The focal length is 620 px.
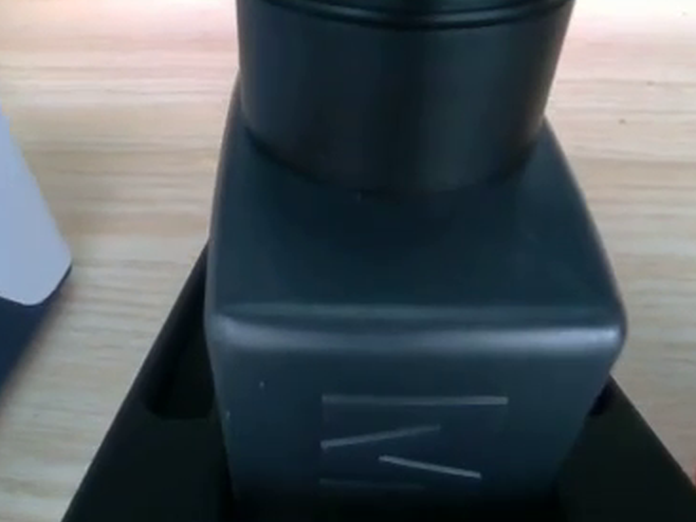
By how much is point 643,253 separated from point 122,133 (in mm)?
202

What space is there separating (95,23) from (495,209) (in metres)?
0.337

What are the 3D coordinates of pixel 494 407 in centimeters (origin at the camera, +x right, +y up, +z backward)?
(1.4, -1.4, -6.1)

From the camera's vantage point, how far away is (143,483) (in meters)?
0.070

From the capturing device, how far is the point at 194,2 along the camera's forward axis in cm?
35.3

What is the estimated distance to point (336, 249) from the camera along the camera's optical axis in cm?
5.9

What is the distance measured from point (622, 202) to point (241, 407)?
0.190m

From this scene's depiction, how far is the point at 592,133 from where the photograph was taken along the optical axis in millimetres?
245

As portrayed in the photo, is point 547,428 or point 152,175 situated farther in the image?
point 152,175

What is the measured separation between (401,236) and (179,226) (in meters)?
0.164

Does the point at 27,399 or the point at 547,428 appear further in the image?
the point at 27,399

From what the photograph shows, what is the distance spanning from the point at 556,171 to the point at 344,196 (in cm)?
2.4

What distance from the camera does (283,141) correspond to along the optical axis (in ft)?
0.211

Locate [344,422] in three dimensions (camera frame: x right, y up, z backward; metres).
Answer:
(-0.001, -0.016, -0.062)

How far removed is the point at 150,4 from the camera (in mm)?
353

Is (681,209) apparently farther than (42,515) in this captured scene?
Yes

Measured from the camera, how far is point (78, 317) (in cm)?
18.2

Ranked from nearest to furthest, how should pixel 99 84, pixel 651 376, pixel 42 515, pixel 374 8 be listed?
pixel 374 8
pixel 42 515
pixel 651 376
pixel 99 84

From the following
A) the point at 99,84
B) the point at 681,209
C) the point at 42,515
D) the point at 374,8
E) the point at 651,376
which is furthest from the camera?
the point at 99,84

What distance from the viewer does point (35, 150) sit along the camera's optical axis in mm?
248

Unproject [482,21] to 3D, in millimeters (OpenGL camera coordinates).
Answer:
(12, 21, -54)

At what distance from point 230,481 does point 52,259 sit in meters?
0.132

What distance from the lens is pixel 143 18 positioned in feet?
1.114
